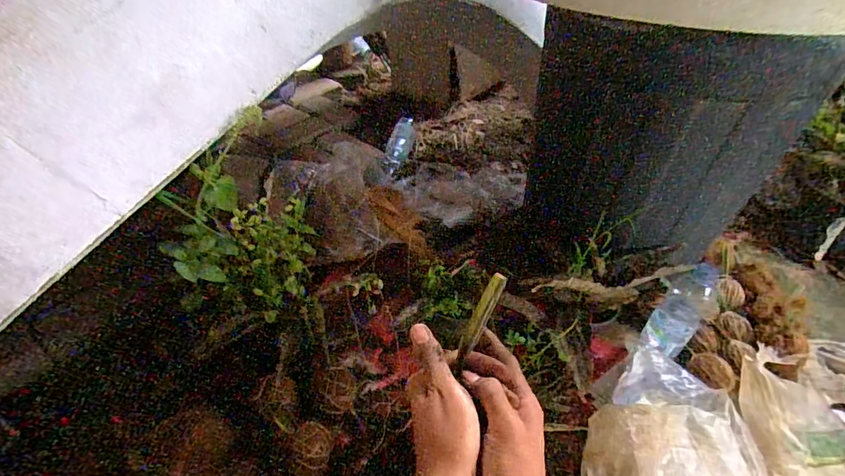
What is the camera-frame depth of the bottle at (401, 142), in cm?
121.9
